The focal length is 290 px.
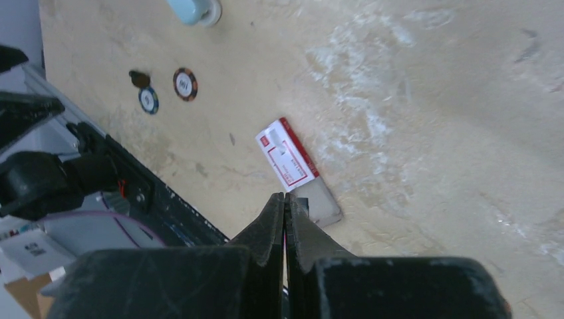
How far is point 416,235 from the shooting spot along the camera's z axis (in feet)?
0.845

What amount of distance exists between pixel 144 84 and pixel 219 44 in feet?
0.458

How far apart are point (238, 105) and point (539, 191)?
0.272 metres

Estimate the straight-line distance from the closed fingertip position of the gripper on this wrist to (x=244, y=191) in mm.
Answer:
213

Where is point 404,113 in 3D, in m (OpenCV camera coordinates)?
(0.094, -0.040, 0.232)

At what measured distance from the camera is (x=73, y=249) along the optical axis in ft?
2.386

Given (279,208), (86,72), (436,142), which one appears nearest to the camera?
(279,208)

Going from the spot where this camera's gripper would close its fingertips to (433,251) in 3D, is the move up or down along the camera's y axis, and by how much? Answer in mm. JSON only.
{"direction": "down", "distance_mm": 52}

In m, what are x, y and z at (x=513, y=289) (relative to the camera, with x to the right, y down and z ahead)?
(0.182, 0.101, 0.229)

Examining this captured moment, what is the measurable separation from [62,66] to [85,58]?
8.4 cm

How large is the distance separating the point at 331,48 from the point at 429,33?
0.076m

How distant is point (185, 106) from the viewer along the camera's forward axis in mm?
362

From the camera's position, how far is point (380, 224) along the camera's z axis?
0.274 metres

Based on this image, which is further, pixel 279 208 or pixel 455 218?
pixel 455 218

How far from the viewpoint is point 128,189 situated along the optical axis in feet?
1.566

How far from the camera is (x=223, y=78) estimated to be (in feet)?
1.039

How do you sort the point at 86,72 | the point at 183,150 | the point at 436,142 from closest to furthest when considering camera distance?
1. the point at 436,142
2. the point at 183,150
3. the point at 86,72

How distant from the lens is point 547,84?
0.182m

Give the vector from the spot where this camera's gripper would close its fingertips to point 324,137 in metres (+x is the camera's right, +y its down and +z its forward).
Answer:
(0.037, -0.050, 0.127)

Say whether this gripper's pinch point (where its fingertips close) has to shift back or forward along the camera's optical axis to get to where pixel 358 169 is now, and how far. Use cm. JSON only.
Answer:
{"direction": "forward", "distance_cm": 11.9}

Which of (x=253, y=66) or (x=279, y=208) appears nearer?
(x=279, y=208)

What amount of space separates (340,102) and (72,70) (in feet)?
1.564

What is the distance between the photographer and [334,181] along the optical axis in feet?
0.932

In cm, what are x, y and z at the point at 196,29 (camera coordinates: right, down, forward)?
(-10.0, -14.7, 31.5)

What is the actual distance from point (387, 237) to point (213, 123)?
23.0 centimetres

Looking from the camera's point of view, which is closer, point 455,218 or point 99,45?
point 455,218

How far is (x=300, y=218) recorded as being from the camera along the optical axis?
10.4cm
